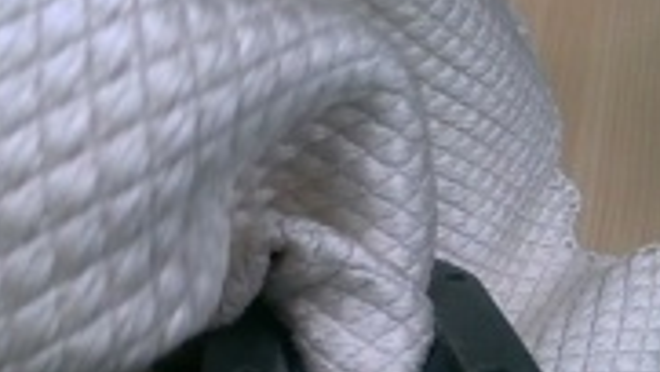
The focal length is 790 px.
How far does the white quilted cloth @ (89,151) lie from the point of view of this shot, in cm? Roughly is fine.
6 centimetres
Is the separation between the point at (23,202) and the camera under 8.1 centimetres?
yes
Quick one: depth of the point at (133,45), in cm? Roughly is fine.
7 centimetres
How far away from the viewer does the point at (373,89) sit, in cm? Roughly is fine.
8 centimetres
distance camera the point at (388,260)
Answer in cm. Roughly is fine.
9 centimetres
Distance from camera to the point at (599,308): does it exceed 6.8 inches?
no
